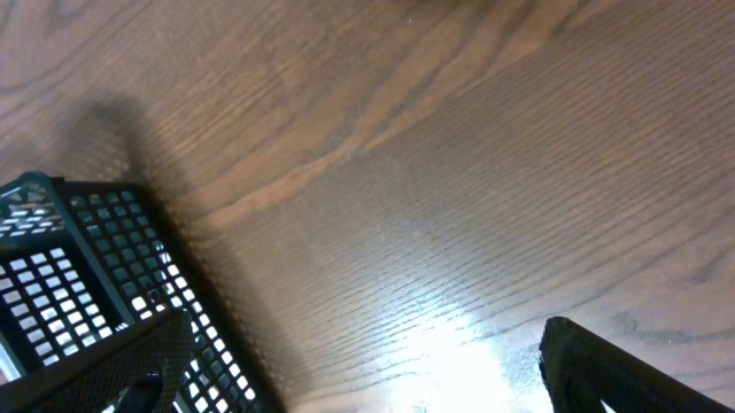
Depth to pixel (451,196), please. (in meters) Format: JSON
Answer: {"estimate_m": 0.265}
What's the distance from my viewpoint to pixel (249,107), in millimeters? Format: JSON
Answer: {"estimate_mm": 294}
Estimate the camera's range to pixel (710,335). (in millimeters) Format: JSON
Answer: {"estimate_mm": 237}
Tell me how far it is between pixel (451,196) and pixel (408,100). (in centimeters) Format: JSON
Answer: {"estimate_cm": 7.5}
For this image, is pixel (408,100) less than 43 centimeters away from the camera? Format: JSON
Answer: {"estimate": true}
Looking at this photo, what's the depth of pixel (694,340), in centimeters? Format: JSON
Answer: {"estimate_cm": 23.9}
